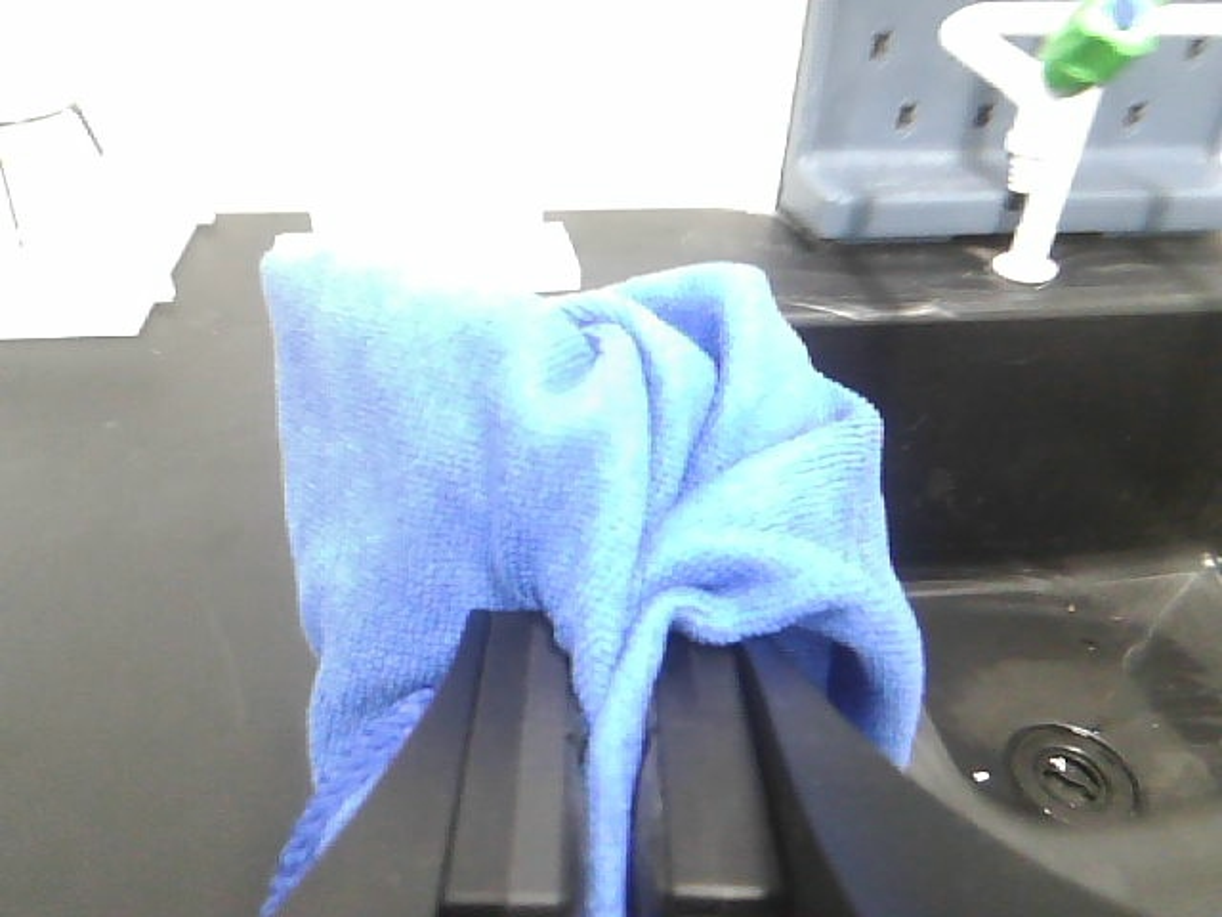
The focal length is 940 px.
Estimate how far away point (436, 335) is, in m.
0.114
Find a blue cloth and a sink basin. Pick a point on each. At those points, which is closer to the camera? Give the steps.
Blue cloth: at (556, 478), depth ≈ 11.1 cm
Sink basin: at (1070, 726), depth ≈ 72.5 cm
Depths: 11.1 < 72.5
Closer to the camera: blue cloth
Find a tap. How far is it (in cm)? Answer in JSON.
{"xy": [1043, 136], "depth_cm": 50.4}
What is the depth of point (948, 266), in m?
0.729
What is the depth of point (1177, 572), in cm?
83.2
